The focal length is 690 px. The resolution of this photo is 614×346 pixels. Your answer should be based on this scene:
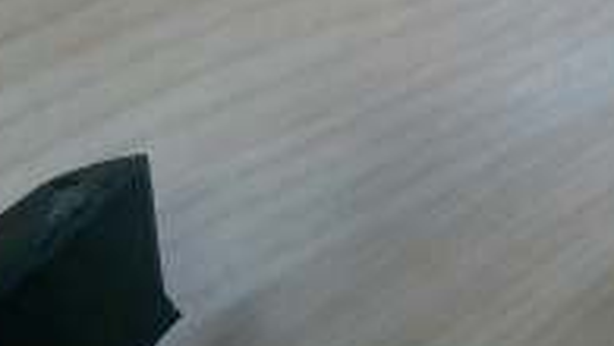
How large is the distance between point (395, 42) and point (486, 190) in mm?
36

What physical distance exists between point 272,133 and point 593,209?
60mm

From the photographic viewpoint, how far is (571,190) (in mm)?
117

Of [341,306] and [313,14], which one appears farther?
[313,14]

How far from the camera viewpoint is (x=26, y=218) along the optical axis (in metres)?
0.08

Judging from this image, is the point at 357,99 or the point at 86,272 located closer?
the point at 86,272

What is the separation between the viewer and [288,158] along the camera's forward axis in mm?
126

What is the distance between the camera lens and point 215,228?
0.12 m

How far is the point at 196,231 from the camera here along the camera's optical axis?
122mm

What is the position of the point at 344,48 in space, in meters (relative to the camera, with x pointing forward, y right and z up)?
(0.135, 0.008, 0.025)

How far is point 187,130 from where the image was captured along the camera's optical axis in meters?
0.13

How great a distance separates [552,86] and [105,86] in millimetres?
85

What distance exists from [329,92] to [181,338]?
0.168 feet

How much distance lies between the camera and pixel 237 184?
4.91 inches

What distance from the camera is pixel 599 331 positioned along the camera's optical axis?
0.344ft

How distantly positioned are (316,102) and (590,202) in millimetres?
54

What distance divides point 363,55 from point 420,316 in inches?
2.08

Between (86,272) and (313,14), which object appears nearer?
(86,272)

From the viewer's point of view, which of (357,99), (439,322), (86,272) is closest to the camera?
(86,272)

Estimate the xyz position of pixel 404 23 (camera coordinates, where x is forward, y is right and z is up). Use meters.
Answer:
(0.137, 0.020, 0.030)

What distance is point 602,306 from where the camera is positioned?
0.350 feet

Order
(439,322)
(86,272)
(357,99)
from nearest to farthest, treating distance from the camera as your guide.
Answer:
(86,272) → (439,322) → (357,99)

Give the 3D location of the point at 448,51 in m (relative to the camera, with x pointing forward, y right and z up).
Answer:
(0.132, 0.028, 0.024)
